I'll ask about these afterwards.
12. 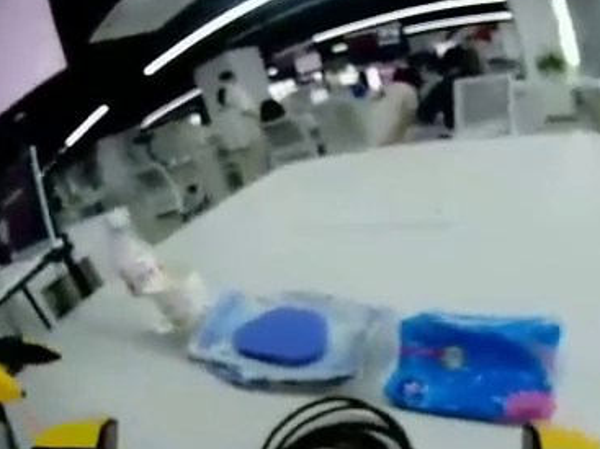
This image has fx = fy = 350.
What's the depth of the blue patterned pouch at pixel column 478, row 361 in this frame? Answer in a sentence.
The blue patterned pouch at pixel column 478, row 361 has a depth from the camera of 223 mm.
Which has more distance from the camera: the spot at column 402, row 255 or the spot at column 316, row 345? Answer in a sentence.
Looking at the spot at column 316, row 345 and the spot at column 402, row 255, the one further back is the spot at column 402, row 255.
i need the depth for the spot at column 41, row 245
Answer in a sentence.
The distance from the camera to the spot at column 41, row 245 is 690 mm.
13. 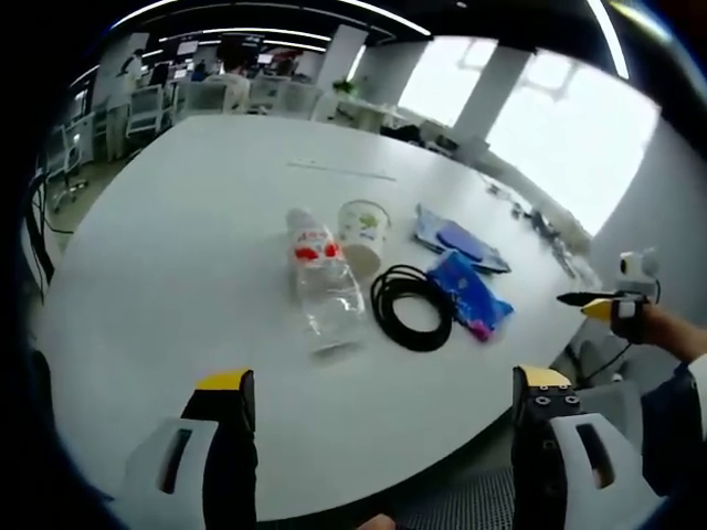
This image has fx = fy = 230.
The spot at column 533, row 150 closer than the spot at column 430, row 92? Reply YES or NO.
YES
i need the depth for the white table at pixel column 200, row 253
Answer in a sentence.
Seen from the camera, the white table at pixel column 200, row 253 lies at a depth of 225 mm.
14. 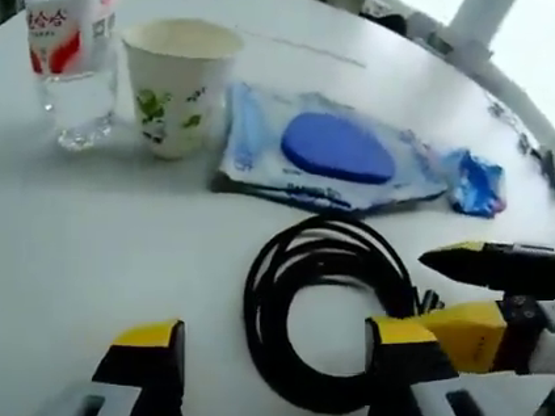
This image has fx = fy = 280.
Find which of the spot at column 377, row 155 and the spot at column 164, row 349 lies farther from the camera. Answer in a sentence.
Depth comparison of the spot at column 377, row 155 and the spot at column 164, row 349: the farther is the spot at column 377, row 155.
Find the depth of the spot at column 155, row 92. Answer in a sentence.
The spot at column 155, row 92 is at a depth of 133 mm.
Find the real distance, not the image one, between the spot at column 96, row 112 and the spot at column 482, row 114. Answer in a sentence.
The spot at column 482, row 114 lies at a distance from the spot at column 96, row 112 of about 890 mm.
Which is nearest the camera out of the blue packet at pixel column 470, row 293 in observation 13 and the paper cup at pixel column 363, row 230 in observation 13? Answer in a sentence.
Of the blue packet at pixel column 470, row 293 in observation 13 and the paper cup at pixel column 363, row 230 in observation 13, nearest the camera position is the paper cup.
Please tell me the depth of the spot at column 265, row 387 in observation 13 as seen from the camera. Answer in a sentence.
The camera is separated from the spot at column 265, row 387 in observation 13 by 164 mm.
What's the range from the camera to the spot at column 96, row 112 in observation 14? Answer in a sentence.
The camera depth at the spot at column 96, row 112 in observation 14 is 147 mm.
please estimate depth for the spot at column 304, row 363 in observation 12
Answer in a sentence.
Along the camera's viewing axis, the spot at column 304, row 363 in observation 12 is 298 mm out.
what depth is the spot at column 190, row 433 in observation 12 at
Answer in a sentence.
The picture puts the spot at column 190, row 433 in observation 12 at a depth of 259 mm.
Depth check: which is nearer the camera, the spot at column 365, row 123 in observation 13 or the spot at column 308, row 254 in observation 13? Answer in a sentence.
When the spot at column 365, row 123 in observation 13 and the spot at column 308, row 254 in observation 13 are compared by distance to the camera, the closer is the spot at column 308, row 254 in observation 13.
